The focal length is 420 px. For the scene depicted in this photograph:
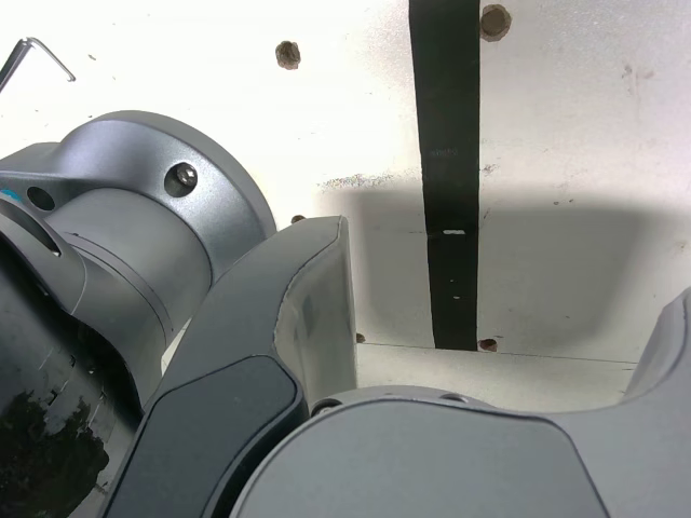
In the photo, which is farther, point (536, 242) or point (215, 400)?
point (536, 242)

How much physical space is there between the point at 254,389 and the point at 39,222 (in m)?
0.08

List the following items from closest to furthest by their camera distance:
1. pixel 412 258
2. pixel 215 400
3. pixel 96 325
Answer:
pixel 215 400
pixel 96 325
pixel 412 258

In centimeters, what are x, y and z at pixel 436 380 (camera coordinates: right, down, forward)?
(5.0, 6.4, 22.2)

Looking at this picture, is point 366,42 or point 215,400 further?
point 366,42

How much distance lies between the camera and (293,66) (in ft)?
0.46

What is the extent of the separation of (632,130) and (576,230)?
0.125 ft

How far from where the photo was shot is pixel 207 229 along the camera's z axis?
0.17 meters

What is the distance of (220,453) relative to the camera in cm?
6.2

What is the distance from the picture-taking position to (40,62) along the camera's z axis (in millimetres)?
161

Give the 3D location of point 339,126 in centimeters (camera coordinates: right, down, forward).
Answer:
(-0.1, -4.7, 14.9)

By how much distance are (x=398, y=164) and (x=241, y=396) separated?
108 mm

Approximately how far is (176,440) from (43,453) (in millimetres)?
68

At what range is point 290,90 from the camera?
5.71 inches

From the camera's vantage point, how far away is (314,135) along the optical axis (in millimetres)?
153

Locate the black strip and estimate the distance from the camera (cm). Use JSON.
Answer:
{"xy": [451, 162], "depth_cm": 14.8}

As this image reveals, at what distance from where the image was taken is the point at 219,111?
156 millimetres

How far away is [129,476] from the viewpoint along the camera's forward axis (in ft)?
0.20
